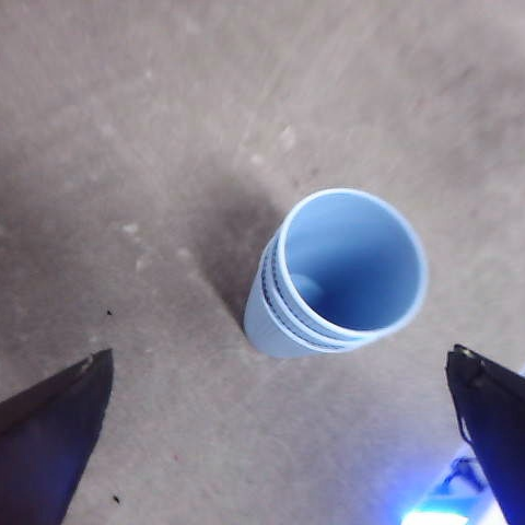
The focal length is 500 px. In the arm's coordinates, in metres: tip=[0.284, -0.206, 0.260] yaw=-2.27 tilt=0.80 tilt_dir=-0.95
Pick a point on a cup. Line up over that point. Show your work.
Cup: pixel (341, 279)
Spot straight below the gripper: (196, 447)
Gap right in the image ~ 0.086 m
Gap up in the image ~ 0.105 m
Image right, in the arm's axes = (cos(yaw), sin(yaw)) = (cos(-2.27), sin(-2.27)) = (-0.644, -0.765)
Image up, in the arm's axes = (-sin(yaw), cos(yaw)) = (0.765, -0.644)
Move = gap right * image right + gap up * image up = 0.086 * (-0.644, -0.765) + 0.105 * (0.765, -0.644) = (0.025, -0.133) m
Goal = tip + move = (0.284, -0.206) + (0.025, -0.133) = (0.309, -0.339) m
Distance to move = sqrt(0.025**2 + (-0.133)**2) = 0.135 m
Already lined up (within 0.02 m)? 0.135 >= 0.02, so no
